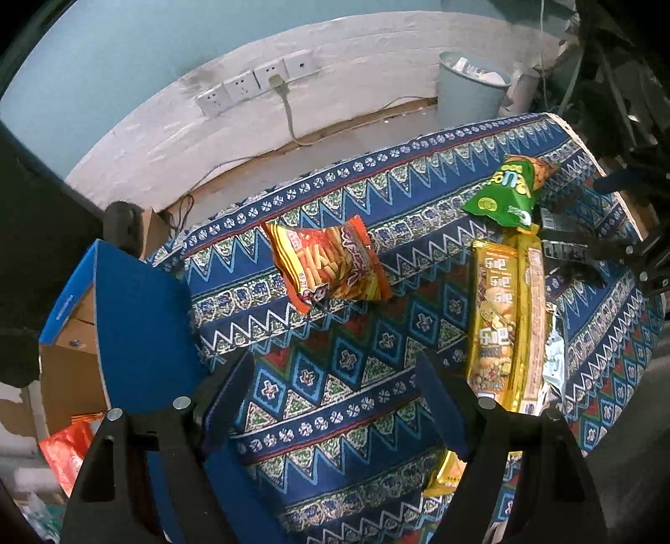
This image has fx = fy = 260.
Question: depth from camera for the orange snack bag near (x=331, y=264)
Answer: 177 millimetres

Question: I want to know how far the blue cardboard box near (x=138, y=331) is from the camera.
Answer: 145 millimetres

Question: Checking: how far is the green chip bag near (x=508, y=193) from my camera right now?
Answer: 181 millimetres

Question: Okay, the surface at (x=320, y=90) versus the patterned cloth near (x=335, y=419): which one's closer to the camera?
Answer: The patterned cloth near (x=335, y=419)

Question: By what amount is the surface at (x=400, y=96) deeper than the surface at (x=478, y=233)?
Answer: 470 millimetres

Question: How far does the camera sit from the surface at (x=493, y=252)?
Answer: 194 millimetres

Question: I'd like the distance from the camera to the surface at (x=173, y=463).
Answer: 44 millimetres

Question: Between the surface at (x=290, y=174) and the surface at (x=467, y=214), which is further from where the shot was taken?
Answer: The surface at (x=290, y=174)

